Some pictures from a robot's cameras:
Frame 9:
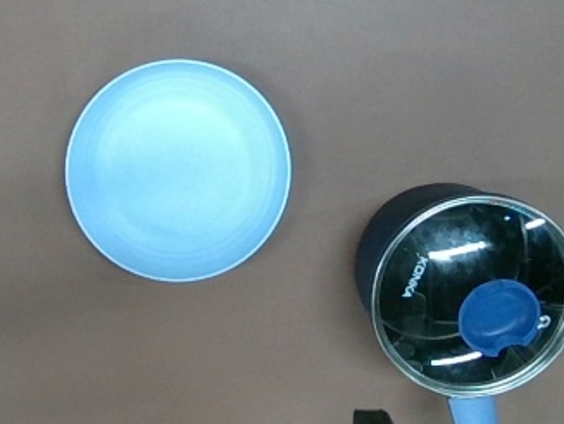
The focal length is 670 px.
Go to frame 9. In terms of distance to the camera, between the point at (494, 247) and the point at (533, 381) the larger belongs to the point at (533, 381).
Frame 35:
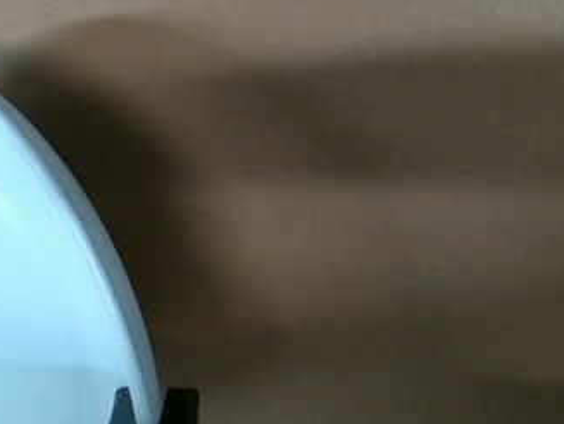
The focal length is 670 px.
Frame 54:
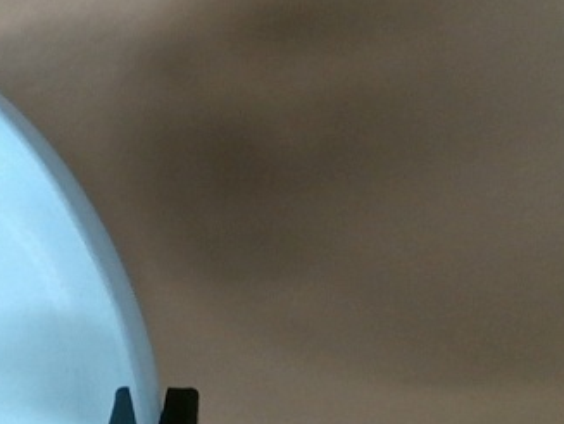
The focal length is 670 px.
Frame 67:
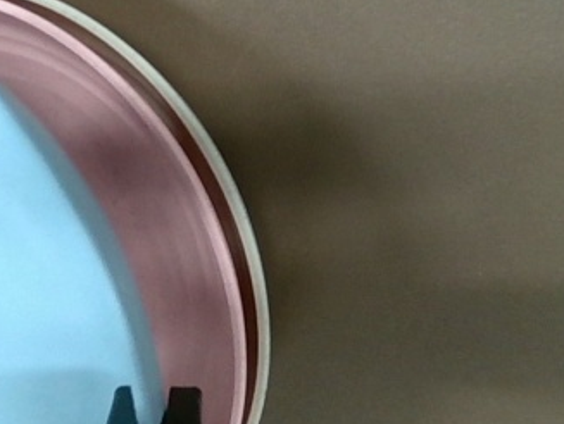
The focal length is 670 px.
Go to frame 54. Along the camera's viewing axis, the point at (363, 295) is 0.31 m out.
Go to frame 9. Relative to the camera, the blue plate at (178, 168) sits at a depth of 0.60 m.
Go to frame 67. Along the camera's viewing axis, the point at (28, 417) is 0.19 m out.
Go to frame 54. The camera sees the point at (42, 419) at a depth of 0.19 m.
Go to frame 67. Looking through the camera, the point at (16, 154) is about 0.17 m away.
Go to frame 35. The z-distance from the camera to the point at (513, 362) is 0.16 m.
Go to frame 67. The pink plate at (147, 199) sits 0.18 m from the camera.
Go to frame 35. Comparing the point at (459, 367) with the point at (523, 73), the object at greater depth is the point at (459, 367).
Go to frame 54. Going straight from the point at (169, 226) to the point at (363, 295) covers 0.10 m.
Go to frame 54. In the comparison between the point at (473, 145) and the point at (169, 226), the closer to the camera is the point at (473, 145).
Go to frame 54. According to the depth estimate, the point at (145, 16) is 0.29 m from the camera.
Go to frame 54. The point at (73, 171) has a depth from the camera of 0.32 m.
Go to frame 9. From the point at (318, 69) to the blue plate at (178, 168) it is 0.15 m.
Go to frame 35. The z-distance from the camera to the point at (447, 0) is 0.15 m.
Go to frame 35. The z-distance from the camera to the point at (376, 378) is 0.18 m.
